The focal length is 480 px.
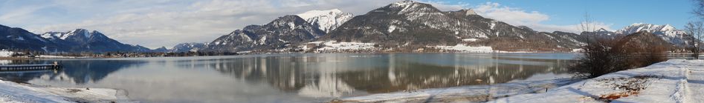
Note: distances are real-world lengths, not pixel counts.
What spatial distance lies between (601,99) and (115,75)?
218 ft

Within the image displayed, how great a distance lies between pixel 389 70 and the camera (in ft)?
222

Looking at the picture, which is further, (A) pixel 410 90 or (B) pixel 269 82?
(B) pixel 269 82

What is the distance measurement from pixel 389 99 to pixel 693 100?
584 inches

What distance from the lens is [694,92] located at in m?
13.7

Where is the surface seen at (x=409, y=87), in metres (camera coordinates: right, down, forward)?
(4.68, 2.89, 38.44)

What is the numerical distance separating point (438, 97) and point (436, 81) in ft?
69.9

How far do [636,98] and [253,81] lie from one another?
1615 inches

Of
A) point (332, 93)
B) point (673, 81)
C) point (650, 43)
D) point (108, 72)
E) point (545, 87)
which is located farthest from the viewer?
point (108, 72)

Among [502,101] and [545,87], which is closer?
[502,101]

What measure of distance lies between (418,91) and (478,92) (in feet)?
14.8

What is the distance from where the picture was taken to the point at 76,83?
172 feet

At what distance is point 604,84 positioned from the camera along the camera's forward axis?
19282 mm

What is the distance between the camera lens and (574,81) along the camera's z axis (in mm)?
33330

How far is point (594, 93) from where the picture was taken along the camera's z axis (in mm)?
16130

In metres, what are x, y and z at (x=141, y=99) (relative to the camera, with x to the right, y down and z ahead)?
(-13.51, 3.12, 32.20)

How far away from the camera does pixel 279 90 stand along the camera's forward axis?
125 ft

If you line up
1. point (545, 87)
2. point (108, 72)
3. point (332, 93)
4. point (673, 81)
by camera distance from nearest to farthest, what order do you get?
point (673, 81), point (545, 87), point (332, 93), point (108, 72)

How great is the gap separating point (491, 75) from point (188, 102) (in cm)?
3300

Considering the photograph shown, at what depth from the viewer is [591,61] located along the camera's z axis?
123ft

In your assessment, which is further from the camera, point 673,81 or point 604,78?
point 604,78

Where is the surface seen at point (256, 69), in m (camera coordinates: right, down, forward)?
(-15.37, 2.89, 79.18)

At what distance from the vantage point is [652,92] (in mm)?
14132
